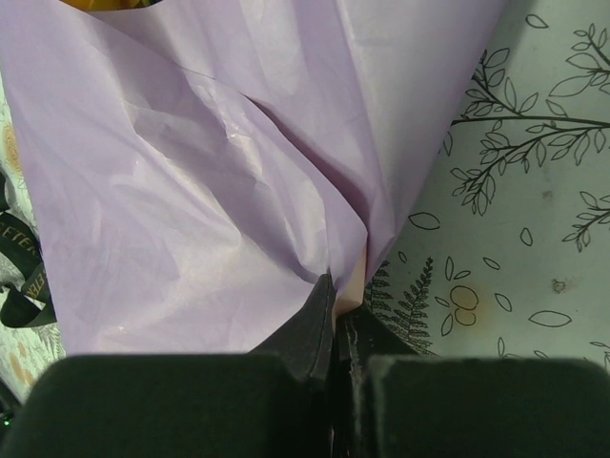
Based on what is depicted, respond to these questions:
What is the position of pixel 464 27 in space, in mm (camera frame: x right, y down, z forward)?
(42, -53, 105)

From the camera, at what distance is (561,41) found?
93 mm

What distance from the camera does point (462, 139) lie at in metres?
0.113

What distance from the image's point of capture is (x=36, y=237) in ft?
1.145

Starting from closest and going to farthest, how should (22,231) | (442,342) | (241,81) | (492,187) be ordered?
(492,187), (442,342), (241,81), (22,231)

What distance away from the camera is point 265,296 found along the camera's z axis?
171mm

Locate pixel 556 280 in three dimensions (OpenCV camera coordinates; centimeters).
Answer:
(6.8, 1.4, 10.6)

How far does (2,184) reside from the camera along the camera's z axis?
14.07 inches

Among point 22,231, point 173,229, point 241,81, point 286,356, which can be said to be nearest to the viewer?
point 286,356

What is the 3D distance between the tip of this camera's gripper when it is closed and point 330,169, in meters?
0.041

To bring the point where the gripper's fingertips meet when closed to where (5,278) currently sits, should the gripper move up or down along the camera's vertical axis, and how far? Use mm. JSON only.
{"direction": "down", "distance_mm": 27}

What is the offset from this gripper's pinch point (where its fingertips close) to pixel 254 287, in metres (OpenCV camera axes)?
(-0.033, 0.004, 0.024)

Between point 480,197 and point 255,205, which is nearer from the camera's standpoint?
point 480,197

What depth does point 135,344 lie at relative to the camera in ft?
0.750

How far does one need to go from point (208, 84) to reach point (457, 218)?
4.39 inches

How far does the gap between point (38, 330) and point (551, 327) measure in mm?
451

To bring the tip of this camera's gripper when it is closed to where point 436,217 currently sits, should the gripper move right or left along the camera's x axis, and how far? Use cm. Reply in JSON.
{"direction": "right", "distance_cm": 2.8}

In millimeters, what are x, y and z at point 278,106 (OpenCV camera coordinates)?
(-9, -44, 148)

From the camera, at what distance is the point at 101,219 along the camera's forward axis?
0.227 metres

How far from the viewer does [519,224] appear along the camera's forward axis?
0.108 metres

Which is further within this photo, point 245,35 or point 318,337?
point 245,35

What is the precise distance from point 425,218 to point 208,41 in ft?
0.356

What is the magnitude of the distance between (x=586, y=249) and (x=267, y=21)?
12.2 centimetres

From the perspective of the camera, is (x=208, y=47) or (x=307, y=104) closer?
(x=307, y=104)

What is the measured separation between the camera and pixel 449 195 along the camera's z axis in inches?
4.71

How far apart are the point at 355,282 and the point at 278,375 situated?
0.090 metres
